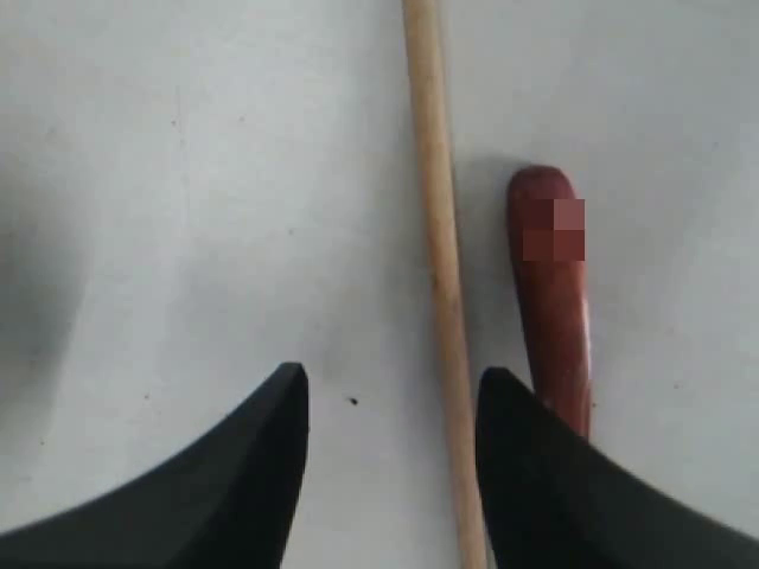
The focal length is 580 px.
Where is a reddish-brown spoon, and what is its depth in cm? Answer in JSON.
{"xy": [552, 298], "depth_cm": 13.3}
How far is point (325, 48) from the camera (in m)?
0.12
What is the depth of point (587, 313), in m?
0.14
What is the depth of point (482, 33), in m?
0.12
